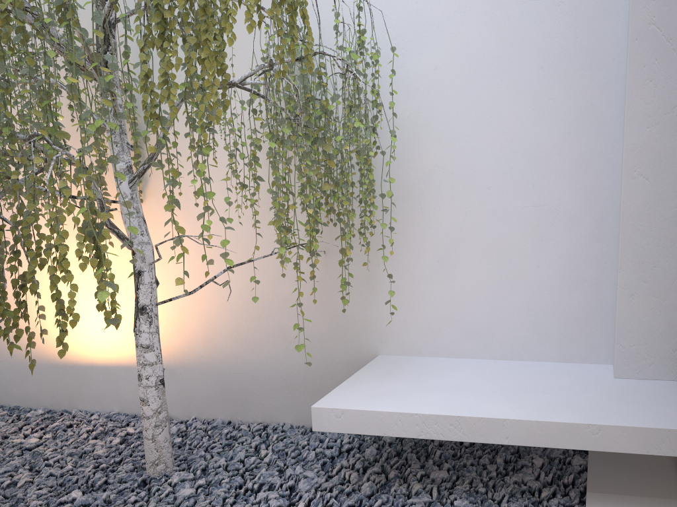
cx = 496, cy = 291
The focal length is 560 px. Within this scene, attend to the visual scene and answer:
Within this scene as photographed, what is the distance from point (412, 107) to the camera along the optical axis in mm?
2566

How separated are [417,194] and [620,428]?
1.43 m

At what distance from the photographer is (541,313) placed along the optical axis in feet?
8.63

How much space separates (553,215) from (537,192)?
129mm

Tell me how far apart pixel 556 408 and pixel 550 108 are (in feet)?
4.27

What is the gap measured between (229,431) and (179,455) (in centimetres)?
26

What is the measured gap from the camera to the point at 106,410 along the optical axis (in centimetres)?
320

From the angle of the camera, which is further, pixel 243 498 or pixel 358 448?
pixel 358 448

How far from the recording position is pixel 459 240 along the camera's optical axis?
264cm

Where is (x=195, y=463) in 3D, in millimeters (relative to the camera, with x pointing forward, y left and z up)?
(2592, 1382, -803)

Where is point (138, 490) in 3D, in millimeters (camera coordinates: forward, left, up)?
(2343, 1487, -843)

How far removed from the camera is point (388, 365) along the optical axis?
265 centimetres

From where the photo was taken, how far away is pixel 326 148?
2.08 meters

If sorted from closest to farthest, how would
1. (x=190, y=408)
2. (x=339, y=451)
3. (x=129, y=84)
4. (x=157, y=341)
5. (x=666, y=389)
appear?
(x=129, y=84), (x=666, y=389), (x=157, y=341), (x=339, y=451), (x=190, y=408)

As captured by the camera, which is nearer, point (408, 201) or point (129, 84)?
point (129, 84)

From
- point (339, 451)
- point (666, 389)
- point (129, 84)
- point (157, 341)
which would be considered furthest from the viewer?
point (339, 451)

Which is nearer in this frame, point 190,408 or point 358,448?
point 358,448

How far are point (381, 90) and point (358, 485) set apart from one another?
1777mm

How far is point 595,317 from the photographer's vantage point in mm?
2586

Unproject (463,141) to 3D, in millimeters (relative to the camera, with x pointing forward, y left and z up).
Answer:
(2552, 159, 687)

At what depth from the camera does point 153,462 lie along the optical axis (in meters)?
2.46

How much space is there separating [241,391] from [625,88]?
96.2 inches

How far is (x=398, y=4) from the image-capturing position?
250cm
